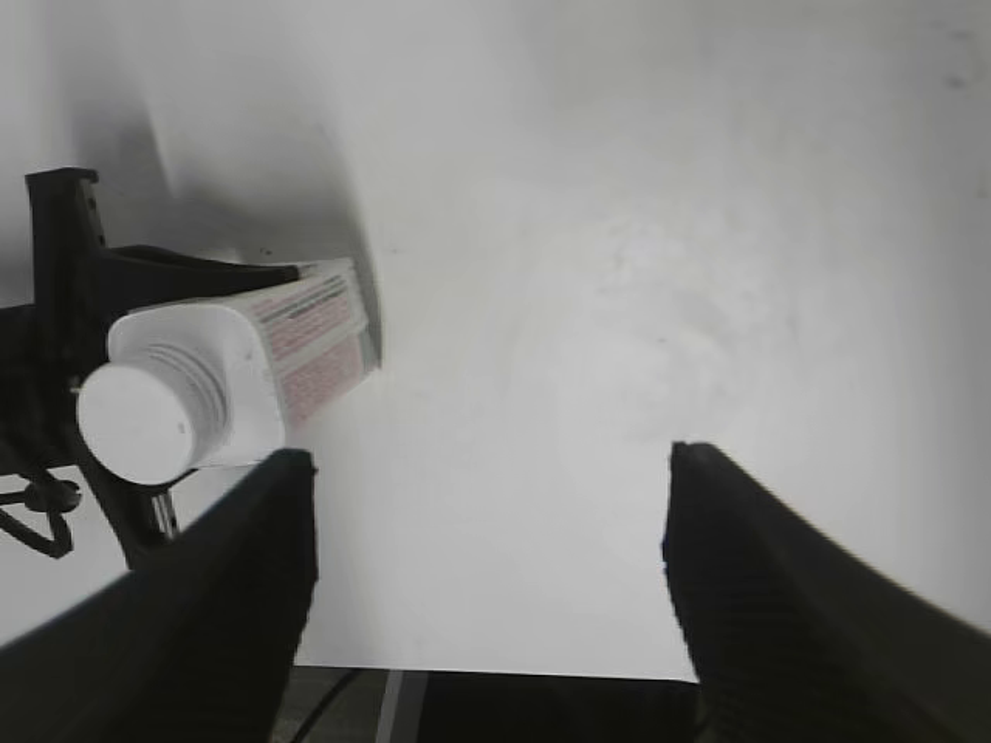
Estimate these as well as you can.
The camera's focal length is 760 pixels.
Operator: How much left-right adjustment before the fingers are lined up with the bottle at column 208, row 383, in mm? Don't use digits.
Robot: left: eighty-seven millimetres
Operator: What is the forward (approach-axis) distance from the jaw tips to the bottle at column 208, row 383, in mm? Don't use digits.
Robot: one hundred fifteen millimetres
